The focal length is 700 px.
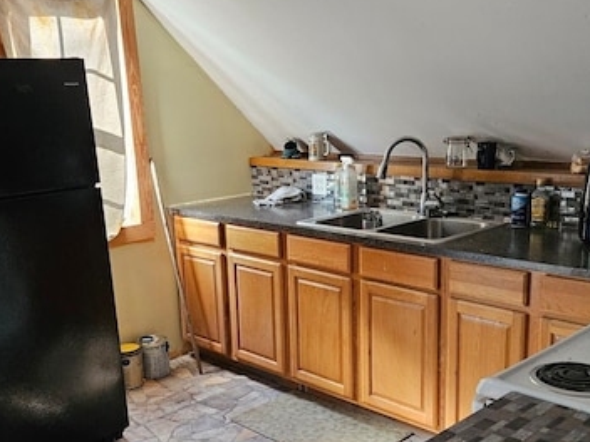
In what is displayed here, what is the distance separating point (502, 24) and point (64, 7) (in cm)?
208

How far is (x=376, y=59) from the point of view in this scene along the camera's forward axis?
3.07 meters

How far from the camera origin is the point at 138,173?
12.6 feet

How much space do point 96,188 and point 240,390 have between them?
136 cm

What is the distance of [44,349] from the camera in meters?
2.77

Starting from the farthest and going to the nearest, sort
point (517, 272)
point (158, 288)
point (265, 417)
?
1. point (158, 288)
2. point (265, 417)
3. point (517, 272)

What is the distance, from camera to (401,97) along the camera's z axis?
3236 millimetres

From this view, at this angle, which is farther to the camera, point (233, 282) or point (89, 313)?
point (233, 282)

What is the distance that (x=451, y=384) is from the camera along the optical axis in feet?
9.16

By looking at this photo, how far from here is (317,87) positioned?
352 centimetres

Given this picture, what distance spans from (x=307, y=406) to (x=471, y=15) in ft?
6.34

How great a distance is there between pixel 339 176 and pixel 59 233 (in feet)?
4.84

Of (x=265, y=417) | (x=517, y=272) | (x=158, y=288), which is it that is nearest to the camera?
(x=517, y=272)

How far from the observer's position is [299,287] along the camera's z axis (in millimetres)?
3350

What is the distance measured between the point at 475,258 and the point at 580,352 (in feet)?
3.65

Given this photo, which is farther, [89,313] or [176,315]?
[176,315]

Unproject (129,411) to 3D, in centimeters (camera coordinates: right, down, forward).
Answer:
(-81, 94, 344)

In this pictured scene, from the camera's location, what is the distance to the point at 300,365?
3.43 m

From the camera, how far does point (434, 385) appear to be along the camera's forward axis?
2.86 meters

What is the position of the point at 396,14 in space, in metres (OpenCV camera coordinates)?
(0.39, -0.80, 2.77)

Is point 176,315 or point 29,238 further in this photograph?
point 176,315

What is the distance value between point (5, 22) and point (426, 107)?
76.6 inches

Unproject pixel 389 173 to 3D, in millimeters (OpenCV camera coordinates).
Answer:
(484, -240, 3602)
